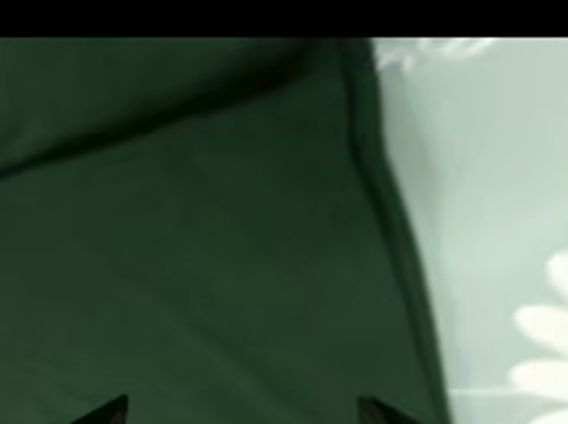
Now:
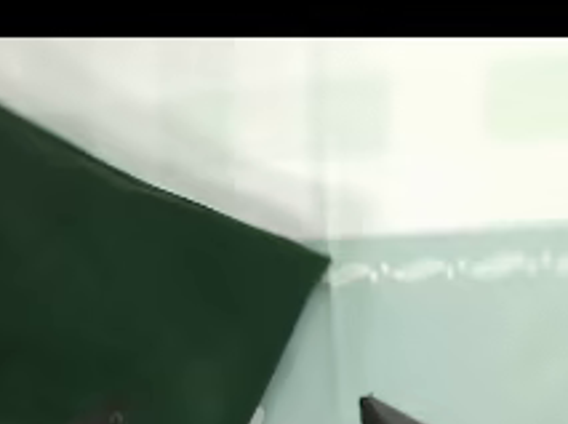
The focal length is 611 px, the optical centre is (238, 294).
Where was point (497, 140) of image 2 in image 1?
out of view
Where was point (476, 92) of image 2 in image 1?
out of view
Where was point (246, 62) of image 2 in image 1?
out of view
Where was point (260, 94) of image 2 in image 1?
out of view
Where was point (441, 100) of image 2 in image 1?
out of view
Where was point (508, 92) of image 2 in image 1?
out of view
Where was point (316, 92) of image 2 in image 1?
out of view
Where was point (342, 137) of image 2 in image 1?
out of view
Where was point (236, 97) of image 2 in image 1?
out of view
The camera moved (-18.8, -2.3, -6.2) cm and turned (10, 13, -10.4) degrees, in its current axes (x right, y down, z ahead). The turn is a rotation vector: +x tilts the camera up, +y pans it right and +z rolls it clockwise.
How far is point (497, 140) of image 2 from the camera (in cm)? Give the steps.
Match in image 1: out of view, so can't triangulate
Estimated depth: about 28.3 cm
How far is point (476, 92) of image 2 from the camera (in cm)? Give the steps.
Match in image 1: out of view, so can't triangulate
Estimated depth: about 28.4 cm
